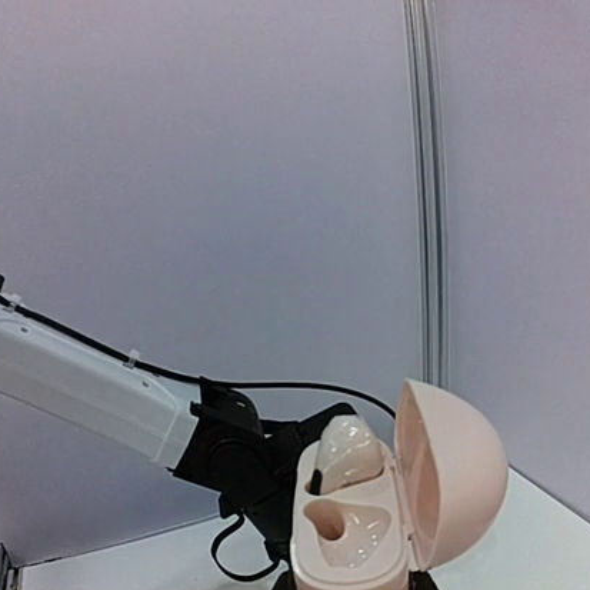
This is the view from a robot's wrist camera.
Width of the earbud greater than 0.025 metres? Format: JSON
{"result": false}
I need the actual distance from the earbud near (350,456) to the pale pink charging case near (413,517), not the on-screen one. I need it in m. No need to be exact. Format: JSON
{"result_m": 0.02}
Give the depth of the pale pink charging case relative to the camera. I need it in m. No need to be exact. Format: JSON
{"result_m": 0.08}
